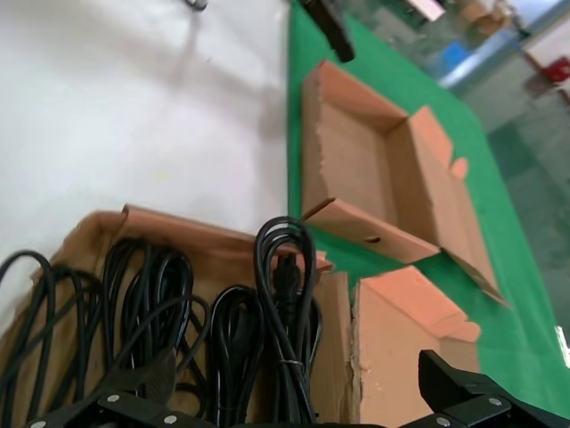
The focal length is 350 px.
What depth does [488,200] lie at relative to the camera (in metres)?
0.716

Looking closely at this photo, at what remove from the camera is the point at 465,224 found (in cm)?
60.3

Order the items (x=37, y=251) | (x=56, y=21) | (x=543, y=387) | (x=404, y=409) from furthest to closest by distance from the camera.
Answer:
(x=543, y=387), (x=56, y=21), (x=404, y=409), (x=37, y=251)

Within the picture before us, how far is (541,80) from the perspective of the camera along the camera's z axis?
5854mm

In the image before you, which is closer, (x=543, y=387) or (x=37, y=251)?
(x=37, y=251)

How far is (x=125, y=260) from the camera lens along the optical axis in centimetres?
26.2

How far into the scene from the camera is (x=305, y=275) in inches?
10.97

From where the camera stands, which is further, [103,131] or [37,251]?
[103,131]

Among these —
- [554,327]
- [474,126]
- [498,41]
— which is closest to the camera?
[554,327]

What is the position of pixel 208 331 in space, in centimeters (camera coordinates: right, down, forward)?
(-6.1, 9.0, 27.1)

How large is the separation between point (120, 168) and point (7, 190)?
8.6 cm

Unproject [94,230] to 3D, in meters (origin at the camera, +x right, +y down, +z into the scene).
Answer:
(-0.139, 0.011, 0.251)

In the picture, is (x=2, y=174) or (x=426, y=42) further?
(x=426, y=42)

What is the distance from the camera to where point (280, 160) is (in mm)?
440

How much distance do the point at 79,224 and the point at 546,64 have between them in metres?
7.538

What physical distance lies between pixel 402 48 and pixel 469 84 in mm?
1125

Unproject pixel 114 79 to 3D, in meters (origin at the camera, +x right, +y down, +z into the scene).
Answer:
(-0.181, -0.142, 0.362)

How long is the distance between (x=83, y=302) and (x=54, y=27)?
0.975 ft

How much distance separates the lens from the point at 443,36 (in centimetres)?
499.5

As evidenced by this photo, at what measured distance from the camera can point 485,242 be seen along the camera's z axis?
61.9 centimetres

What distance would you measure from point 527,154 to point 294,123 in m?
4.457

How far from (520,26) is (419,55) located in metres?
3.110

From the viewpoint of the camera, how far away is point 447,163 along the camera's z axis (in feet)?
2.169
